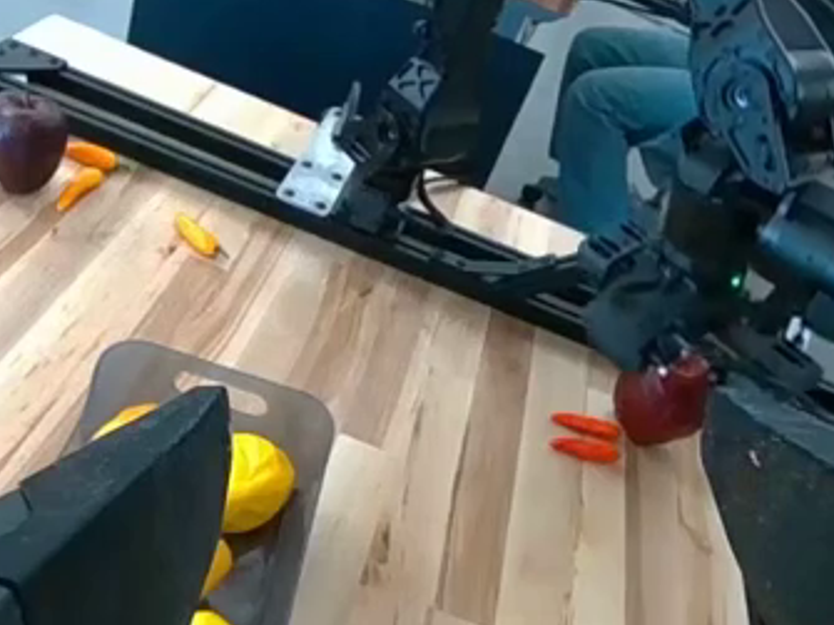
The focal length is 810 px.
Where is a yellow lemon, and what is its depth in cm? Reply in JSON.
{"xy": [262, 469], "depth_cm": 46.8}
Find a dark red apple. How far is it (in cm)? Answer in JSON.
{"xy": [18, 120], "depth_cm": 60.8}
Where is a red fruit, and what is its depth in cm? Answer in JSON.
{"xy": [660, 397], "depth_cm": 62.1}
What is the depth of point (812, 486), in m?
0.082
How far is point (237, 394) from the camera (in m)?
0.482
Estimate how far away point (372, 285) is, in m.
0.705
